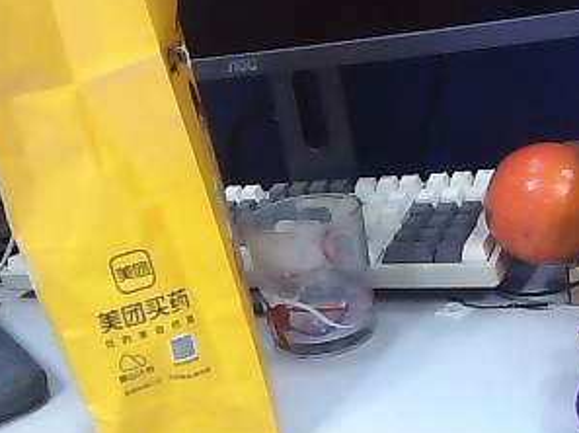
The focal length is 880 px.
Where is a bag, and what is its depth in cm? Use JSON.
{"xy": [59, 4], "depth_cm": 38.3}
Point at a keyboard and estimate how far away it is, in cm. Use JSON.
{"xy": [427, 233], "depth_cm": 63.8}
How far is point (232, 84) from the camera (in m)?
0.813
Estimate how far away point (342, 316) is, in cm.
57.6
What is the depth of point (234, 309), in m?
0.446
